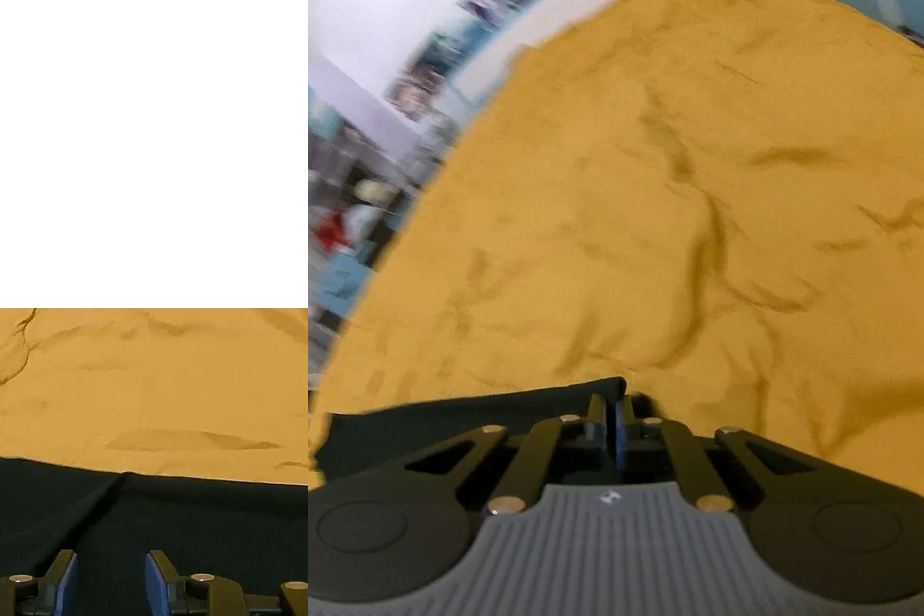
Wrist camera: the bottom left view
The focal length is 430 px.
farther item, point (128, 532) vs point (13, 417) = point (13, 417)
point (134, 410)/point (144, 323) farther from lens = point (144, 323)
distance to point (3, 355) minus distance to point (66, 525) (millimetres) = 204
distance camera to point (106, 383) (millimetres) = 418
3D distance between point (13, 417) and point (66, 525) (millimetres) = 176
